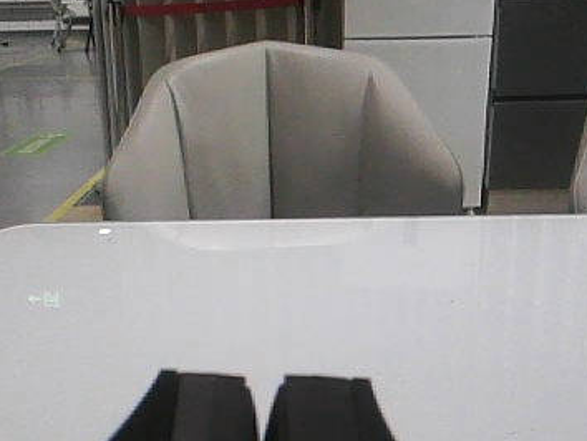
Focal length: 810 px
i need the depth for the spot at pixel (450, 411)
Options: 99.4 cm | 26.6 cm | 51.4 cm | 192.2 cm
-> 51.4 cm
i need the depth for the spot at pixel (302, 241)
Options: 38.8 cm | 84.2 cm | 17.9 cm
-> 84.2 cm
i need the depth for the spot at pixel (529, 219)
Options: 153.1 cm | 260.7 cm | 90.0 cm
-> 90.0 cm
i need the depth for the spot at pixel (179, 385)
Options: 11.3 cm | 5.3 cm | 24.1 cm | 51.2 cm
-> 11.3 cm
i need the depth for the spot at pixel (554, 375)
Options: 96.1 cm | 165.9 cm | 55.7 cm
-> 55.7 cm
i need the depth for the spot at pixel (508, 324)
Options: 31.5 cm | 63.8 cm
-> 63.8 cm
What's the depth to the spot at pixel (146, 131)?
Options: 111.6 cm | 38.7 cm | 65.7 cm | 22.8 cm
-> 111.6 cm
